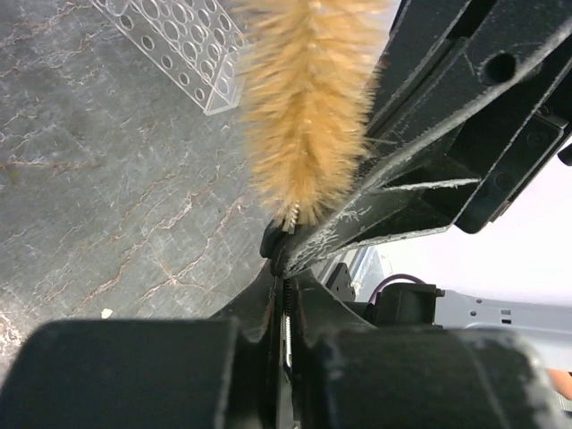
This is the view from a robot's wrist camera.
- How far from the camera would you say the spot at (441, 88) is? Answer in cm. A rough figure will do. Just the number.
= 9
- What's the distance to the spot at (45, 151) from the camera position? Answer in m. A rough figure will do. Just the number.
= 0.20
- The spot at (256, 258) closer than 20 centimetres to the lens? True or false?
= False.
